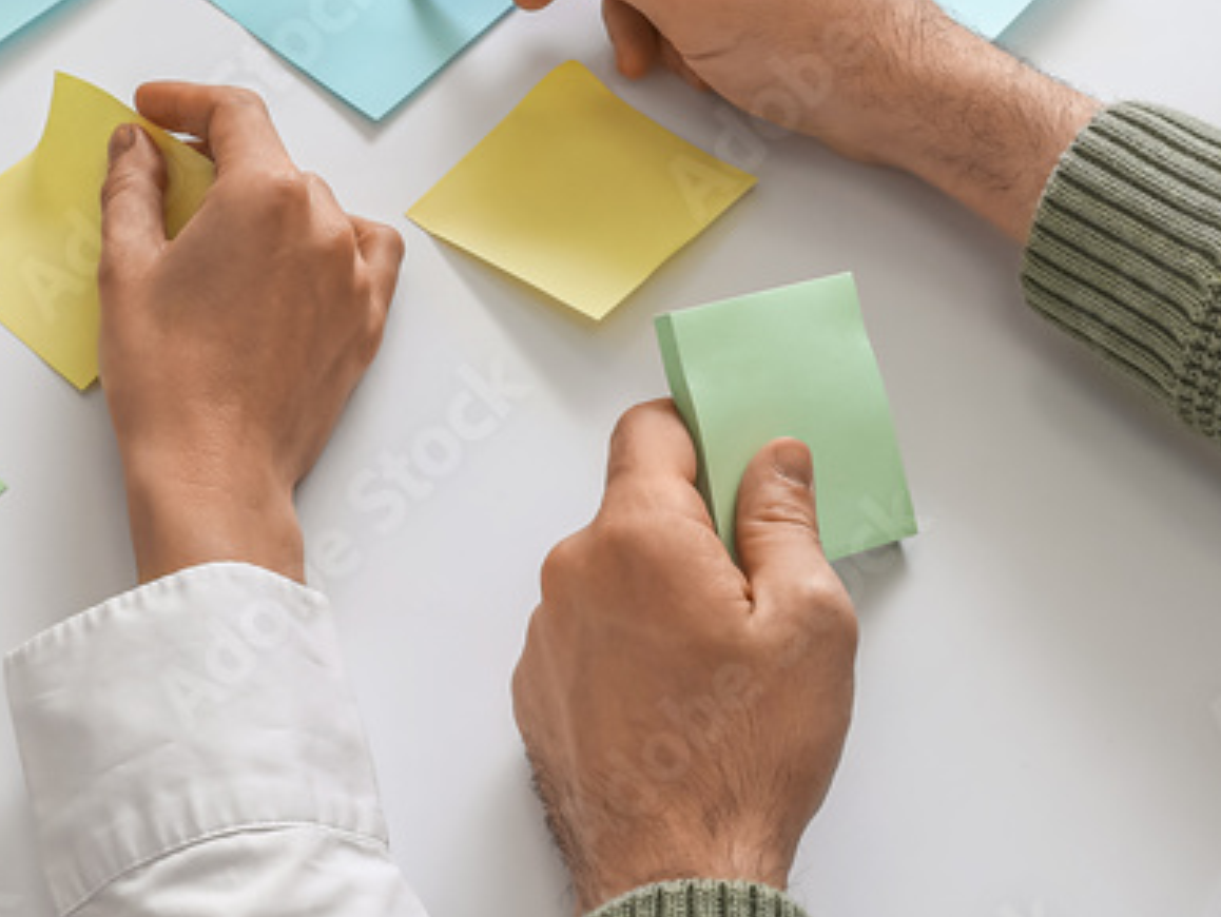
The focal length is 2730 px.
width of the yellow sticky note at 577,194: 71 mm
the white shirt cuff at 188,725 breadth: 80 mm
the white shirt cuff at 188,725 camera depth: 655 mm
